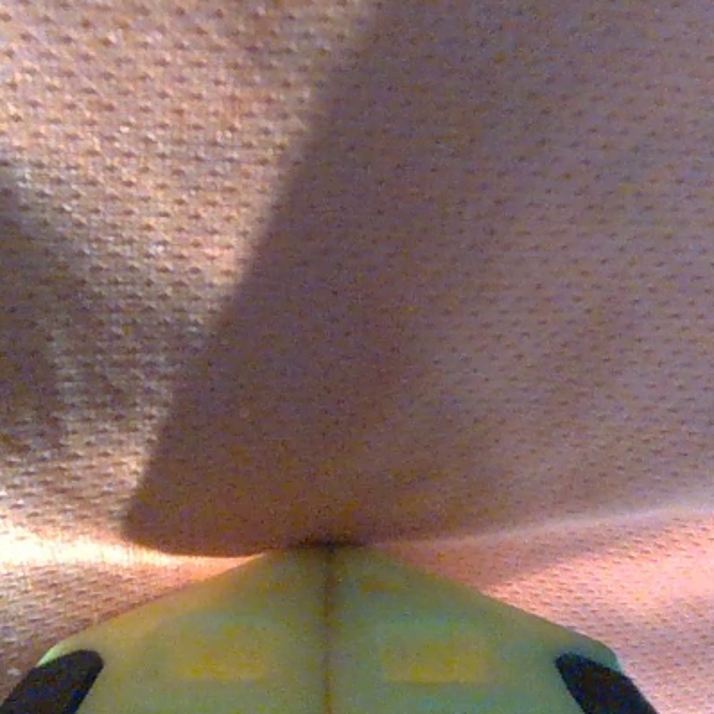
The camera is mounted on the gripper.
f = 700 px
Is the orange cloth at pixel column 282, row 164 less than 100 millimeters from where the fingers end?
yes

